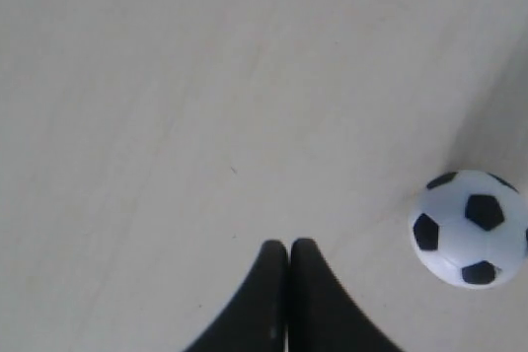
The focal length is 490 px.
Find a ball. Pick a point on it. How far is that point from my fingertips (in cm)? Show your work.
Where the fingertips would meet: pixel (290, 275), depth ≈ 12.0 cm
Ball: pixel (472, 228), depth ≈ 13.4 cm
Ahead = object depth − fingertip depth = 13.4 − 12.0 = 1.4 cm
Right of the fingertips ≈ 5.0 cm
Down from the fingertips ≈ -1.0 cm
Straight-line distance = √(ahead² + right² + down²) = √(1.4² + 5.0² + (-1.0)²) = 5.3 cm
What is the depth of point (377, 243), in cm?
17.1
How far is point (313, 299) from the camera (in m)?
0.09
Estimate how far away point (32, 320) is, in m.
0.20
